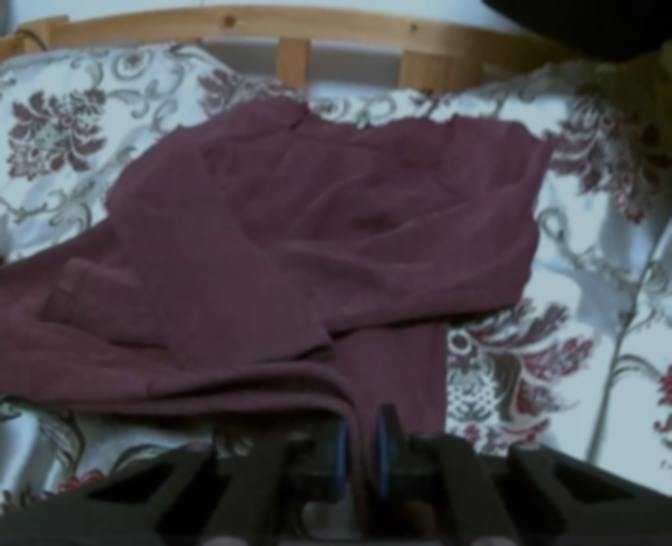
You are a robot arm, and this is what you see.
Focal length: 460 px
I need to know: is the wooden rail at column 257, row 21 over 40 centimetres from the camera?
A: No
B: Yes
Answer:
B
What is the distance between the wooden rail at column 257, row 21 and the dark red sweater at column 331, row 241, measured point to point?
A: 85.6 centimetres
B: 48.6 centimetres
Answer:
B
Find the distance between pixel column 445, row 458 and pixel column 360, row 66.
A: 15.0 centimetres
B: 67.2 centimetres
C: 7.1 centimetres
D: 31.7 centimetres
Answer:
B
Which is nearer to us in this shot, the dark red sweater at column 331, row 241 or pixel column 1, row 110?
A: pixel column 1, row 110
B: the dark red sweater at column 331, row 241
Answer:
B
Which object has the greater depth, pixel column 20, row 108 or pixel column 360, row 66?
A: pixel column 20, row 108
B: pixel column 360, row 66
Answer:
B
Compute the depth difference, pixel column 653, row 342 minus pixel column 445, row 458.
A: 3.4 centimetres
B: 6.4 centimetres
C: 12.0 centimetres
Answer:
C
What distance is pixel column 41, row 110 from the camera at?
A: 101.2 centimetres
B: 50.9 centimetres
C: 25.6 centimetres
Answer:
B
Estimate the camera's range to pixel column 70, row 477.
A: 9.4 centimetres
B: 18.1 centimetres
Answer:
B
